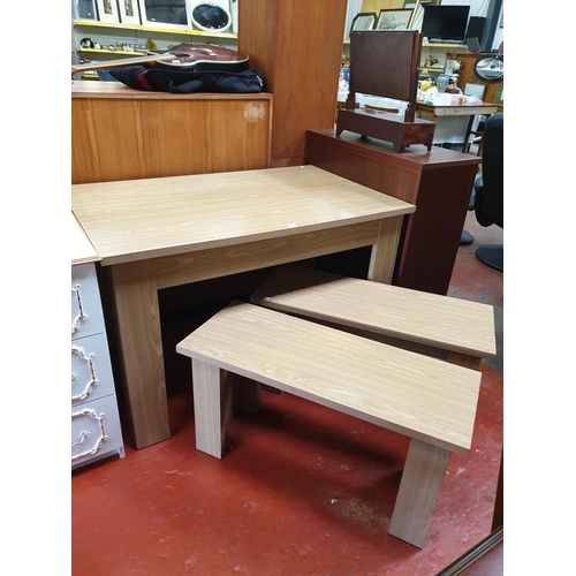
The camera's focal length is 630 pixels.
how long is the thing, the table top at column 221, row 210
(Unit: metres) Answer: Approx. 1.16 m
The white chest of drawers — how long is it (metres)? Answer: Approx. 0.72 m
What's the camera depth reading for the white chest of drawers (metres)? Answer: Approx. 1.86 m
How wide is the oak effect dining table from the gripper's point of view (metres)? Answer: Approx. 1.02 m
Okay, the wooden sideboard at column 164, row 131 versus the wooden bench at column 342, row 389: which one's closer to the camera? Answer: The wooden bench
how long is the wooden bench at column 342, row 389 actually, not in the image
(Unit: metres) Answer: Approx. 0.88 m
